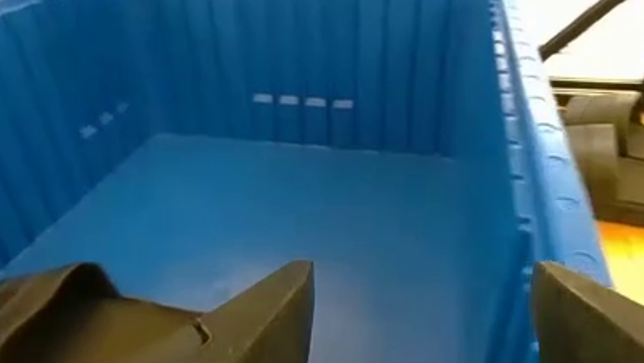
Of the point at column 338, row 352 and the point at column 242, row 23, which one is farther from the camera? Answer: the point at column 242, row 23
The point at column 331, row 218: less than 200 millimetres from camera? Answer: nope
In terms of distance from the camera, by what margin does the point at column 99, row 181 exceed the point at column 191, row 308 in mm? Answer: 159 millimetres
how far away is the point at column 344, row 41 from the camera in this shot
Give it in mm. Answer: 563 millimetres
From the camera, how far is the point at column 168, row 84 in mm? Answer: 631 millimetres
